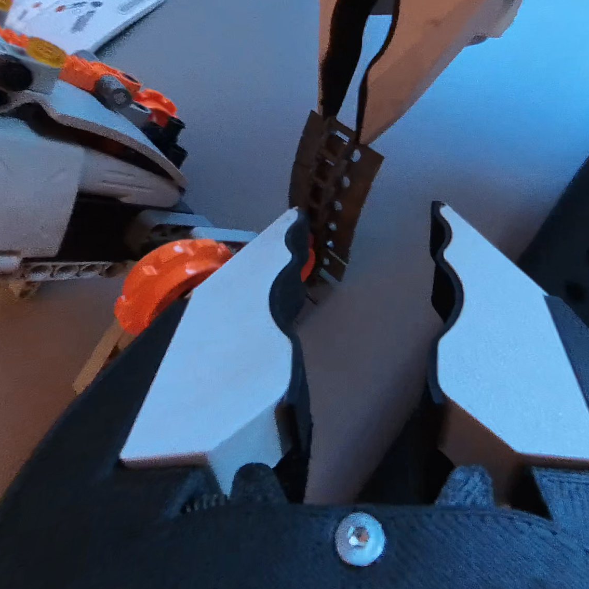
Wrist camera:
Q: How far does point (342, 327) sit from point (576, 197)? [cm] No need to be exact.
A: Around 13cm
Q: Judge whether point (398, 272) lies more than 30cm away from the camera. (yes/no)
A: No
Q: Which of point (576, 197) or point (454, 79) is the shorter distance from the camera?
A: Point (576, 197)
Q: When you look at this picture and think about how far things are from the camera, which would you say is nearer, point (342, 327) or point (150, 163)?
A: Point (150, 163)
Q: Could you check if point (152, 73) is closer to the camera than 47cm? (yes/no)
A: Yes
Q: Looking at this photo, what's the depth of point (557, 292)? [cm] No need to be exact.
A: Around 16cm
